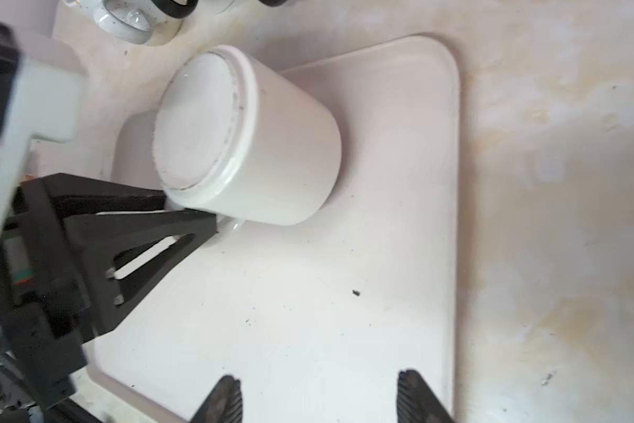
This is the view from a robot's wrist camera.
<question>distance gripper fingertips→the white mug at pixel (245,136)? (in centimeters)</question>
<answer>10.8cm.</answer>
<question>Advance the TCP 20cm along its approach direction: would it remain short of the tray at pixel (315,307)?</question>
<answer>No.</answer>
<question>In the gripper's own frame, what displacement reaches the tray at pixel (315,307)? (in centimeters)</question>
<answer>0.2cm right, then 8.5cm down, then 11.7cm forward.</answer>
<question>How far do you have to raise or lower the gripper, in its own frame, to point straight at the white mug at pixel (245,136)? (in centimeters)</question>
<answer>3.4cm up.</answer>
